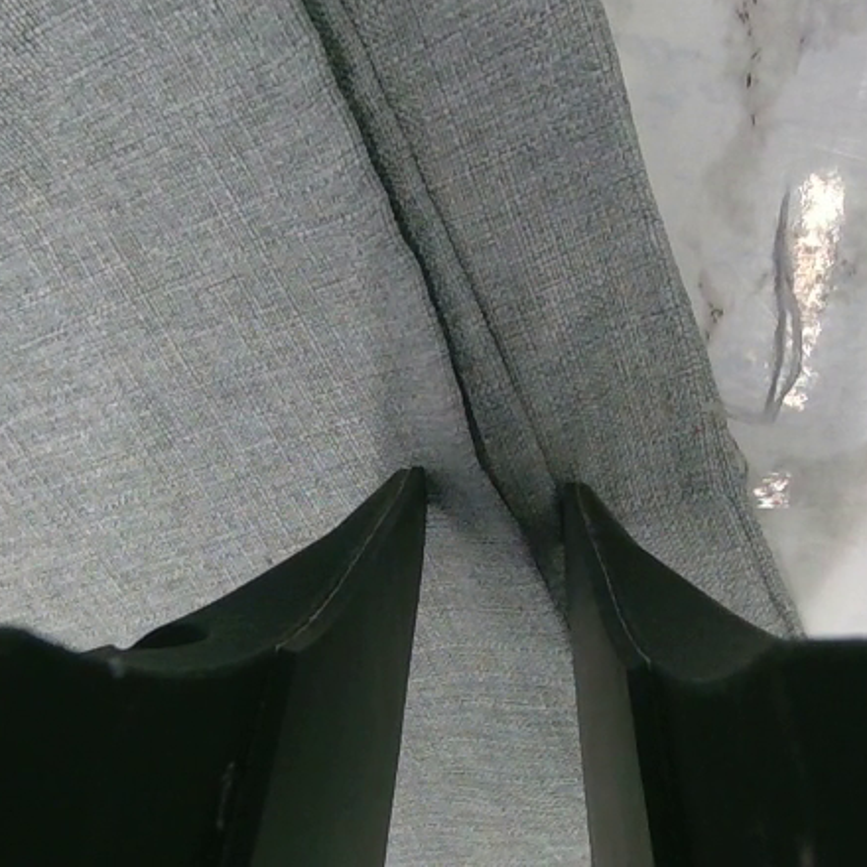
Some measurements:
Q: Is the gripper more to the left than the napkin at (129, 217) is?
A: no
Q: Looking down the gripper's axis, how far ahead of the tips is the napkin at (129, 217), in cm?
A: approx. 3.2 centimetres
